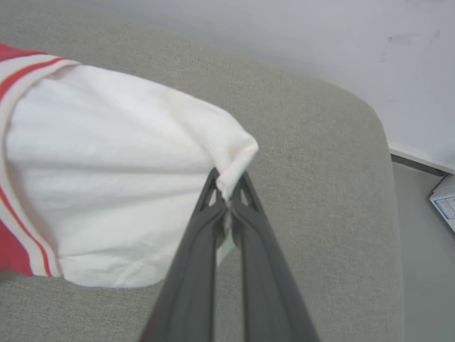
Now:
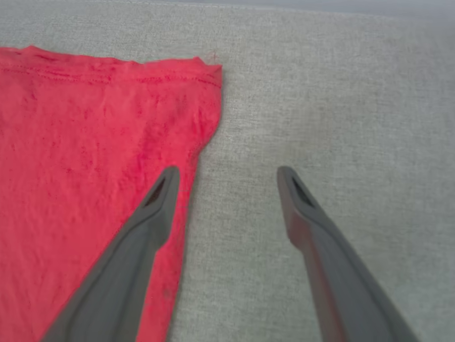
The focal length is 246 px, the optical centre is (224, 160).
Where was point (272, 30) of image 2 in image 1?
[198, 42]
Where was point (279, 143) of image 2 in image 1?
[192, 92]
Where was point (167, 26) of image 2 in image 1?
[136, 25]
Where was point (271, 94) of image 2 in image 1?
[192, 69]
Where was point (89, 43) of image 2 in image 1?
[82, 20]
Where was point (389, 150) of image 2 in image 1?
[253, 107]
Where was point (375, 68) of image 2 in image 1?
[251, 71]
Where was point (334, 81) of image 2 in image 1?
[228, 72]
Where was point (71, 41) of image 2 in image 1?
[70, 17]
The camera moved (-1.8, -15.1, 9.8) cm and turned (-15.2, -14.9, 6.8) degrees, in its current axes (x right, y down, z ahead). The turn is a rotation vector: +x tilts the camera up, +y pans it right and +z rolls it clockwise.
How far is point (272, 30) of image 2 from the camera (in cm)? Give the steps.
In image 1: (198, 42)
Lens distortion: small
Without the rotation = (198, 42) rotated by (15.2, 14.9, -6.8) degrees = (243, -51)
Shift in y = -51 - 30 = -81 px
Pixels from centre = -51 - 160 = -211 px
Depth = (focal length * move down - pixels from centre * move ahead) / shift = (246 * (-15.1) - (-211) * 9.8) / (-81) = (-3714.6 - (-2067.8)) / (-81) = -1646.8 / (-81) = 20.3 cm
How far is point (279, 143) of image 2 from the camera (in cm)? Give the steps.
In image 1: (192, 92)
Lens distortion: small
Without the rotation = (192, 92) rotated by (15.2, 14.9, -6.8) degrees = (244, 16)
Shift in y = 16 - 143 = -127 px
Pixels from centre = 16 - 160 = -144 px
Depth = (focal length * move down - pixels from centre * move ahead) / shift = (246 * (-15.1) - (-144) * 9.8) / (-127) = (-3714.6 - (-1411.2)) / (-127) = -2303.4 / (-127) = 18.1 cm
